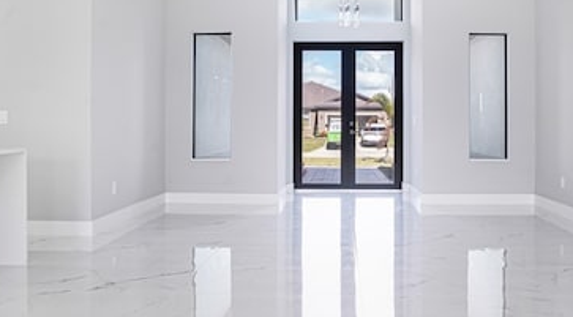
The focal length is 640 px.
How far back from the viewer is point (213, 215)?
23.3ft

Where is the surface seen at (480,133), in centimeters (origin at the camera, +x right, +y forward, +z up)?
(244, 785, 32)

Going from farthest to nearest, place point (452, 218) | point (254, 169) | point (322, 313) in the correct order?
point (254, 169) → point (452, 218) → point (322, 313)

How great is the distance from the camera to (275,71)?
811cm

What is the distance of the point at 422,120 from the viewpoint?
7.83 m

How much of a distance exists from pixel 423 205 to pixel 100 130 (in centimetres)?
385

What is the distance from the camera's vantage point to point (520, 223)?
6375 millimetres

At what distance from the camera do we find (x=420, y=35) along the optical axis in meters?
7.85

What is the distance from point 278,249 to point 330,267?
0.76m

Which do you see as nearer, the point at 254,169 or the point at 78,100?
the point at 78,100

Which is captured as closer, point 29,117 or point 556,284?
point 556,284

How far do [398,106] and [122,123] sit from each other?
4766 millimetres

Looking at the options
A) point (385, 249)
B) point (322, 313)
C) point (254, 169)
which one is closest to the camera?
point (322, 313)

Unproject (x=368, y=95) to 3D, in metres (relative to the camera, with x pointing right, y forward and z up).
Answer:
(1.29, 9.93, 0.99)

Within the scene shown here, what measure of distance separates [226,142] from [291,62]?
6.45 feet

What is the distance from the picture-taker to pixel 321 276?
4.15 metres

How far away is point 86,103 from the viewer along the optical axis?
568 centimetres

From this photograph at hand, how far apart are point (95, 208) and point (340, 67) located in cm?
507

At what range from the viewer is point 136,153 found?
6999 millimetres

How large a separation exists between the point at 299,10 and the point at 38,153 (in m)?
5.08

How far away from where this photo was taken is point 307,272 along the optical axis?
4.30 metres

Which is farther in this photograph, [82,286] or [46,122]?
[46,122]

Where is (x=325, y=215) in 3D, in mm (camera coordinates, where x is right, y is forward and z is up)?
(445, 7092, -629)
